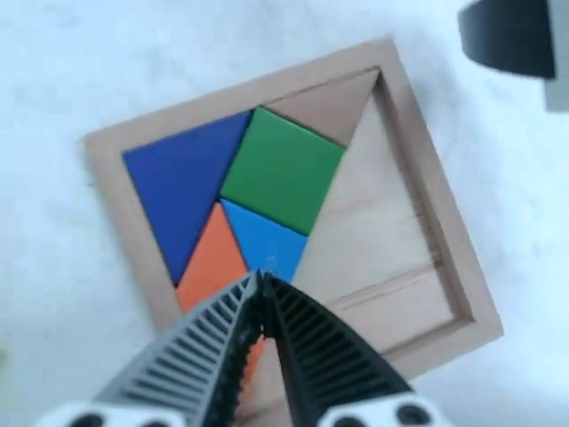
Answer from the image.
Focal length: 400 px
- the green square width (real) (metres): 0.036
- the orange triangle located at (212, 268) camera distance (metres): 0.143
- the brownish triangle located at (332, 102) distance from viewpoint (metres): 0.154
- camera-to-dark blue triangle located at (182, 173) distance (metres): 0.144
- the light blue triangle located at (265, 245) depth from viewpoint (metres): 0.146
